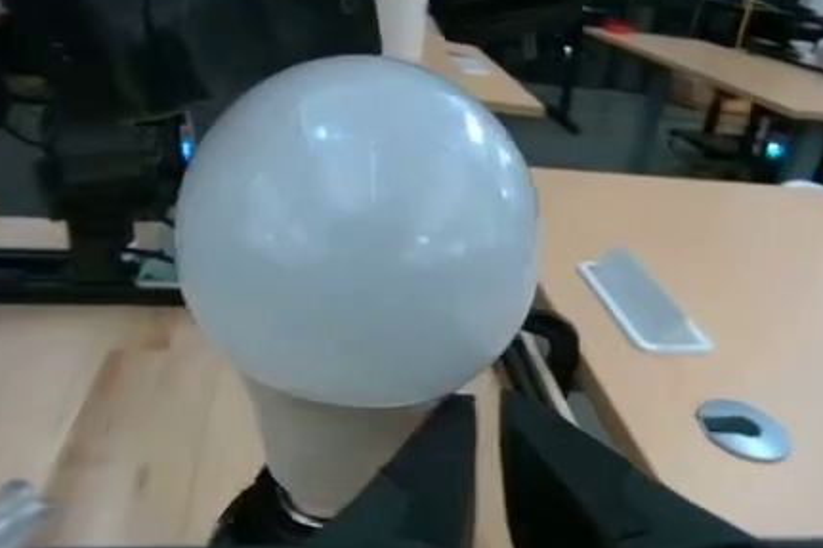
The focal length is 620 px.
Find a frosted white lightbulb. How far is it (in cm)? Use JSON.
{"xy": [354, 231], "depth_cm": 8.6}
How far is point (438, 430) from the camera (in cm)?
8.8
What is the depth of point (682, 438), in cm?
48.9
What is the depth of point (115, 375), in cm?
48.0
